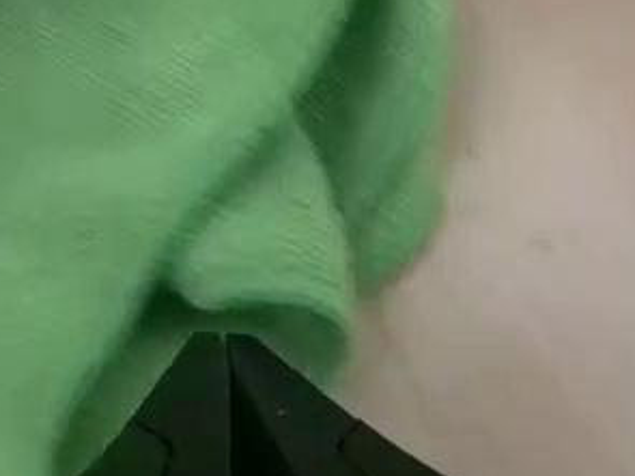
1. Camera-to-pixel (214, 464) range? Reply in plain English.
Looks like 6.5 centimetres.
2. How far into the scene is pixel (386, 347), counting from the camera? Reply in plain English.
Pixel (386, 347) sits about 13.5 centimetres away.
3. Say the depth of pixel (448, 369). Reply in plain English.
It's about 13.2 centimetres away.
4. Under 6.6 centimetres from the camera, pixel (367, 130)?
no
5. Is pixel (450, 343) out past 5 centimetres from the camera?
yes
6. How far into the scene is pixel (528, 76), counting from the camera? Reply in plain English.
Roughly 14.2 centimetres.
